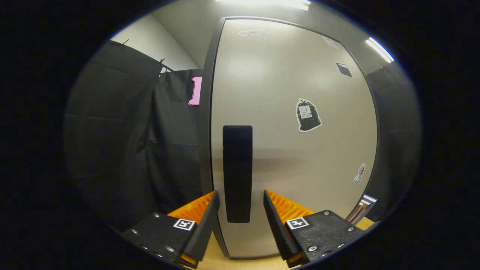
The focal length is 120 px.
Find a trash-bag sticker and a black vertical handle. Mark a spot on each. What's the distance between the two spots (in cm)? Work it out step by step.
Trash-bag sticker: at (308, 115), depth ≈ 14.9 cm
Black vertical handle: at (237, 173), depth ≈ 13.8 cm
Difference in the image plane ≈ 12.6 cm
Depth difference = 14.9 − 13.8 = 1.1 cm
Distance = √(difference in the image plane² + depth difference²) = √(12.6² + 1.1²) = 12.6 cm
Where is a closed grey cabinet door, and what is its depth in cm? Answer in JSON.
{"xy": [292, 157], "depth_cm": 15.0}
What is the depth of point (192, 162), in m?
0.75
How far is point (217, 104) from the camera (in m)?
0.15
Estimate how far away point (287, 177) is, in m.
0.15
